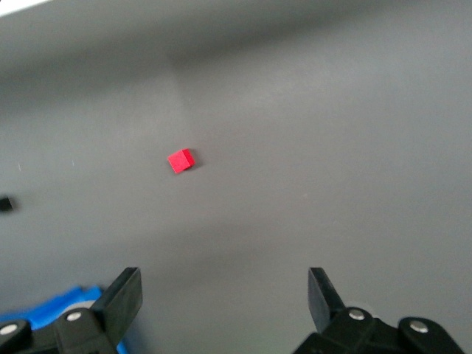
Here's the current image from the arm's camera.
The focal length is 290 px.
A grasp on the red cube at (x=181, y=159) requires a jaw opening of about 5 cm.
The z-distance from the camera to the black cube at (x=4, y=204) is 64 cm.
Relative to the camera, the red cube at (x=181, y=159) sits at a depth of 58 cm.
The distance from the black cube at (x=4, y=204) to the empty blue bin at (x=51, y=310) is 26 cm.
